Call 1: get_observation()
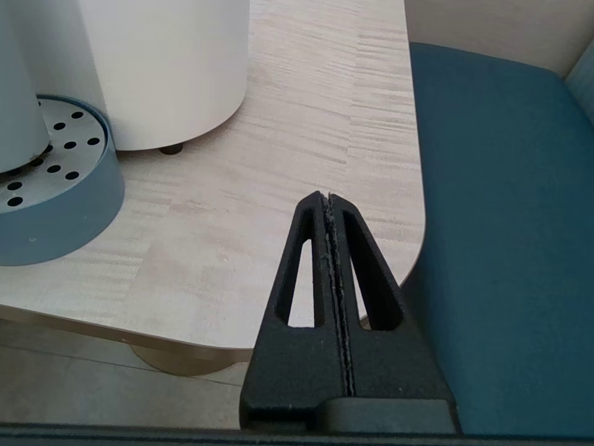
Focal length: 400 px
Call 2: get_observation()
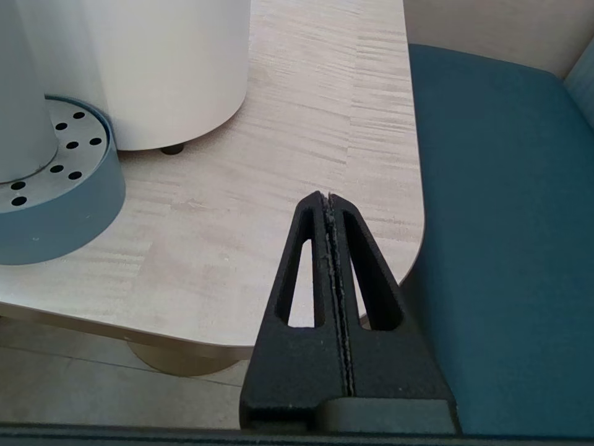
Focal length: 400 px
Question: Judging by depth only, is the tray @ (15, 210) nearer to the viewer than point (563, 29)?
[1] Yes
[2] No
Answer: [1] Yes

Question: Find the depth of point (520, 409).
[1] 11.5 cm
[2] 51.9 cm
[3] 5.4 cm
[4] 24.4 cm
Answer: [2] 51.9 cm

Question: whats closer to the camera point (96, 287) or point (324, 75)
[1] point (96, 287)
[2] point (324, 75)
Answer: [1] point (96, 287)

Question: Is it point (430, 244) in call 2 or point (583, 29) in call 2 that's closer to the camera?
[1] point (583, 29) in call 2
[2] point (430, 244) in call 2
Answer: [2] point (430, 244) in call 2

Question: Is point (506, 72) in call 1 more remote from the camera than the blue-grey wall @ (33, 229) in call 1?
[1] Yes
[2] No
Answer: [1] Yes

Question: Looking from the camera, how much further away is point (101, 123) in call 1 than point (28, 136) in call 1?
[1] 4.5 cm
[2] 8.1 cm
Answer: [1] 4.5 cm

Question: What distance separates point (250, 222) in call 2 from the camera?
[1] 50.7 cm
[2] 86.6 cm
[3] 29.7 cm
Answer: [3] 29.7 cm

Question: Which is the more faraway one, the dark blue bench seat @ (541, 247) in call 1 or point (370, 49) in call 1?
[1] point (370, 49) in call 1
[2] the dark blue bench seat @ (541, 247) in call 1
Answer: [2] the dark blue bench seat @ (541, 247) in call 1

